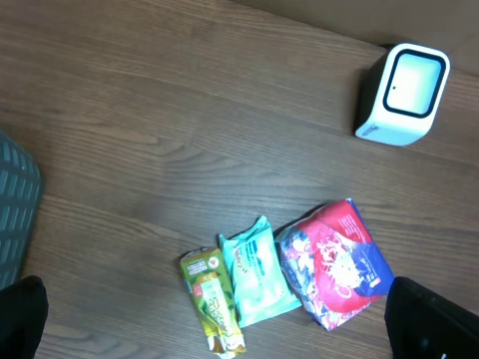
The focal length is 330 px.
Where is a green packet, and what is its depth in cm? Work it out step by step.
Position in the image: (265, 298)
Edge pixels: (239, 235), (271, 316)
Apparent size = sqrt((271 - 239)^2 + (316 - 235)^2) = 87 px
True size ≈ 11.6 cm
Distance = focal length * true size / apparent size = 330 * 11.6 / 87 = 44.0 cm
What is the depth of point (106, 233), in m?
0.454
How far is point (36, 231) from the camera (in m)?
0.447
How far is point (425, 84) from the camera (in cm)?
44.1
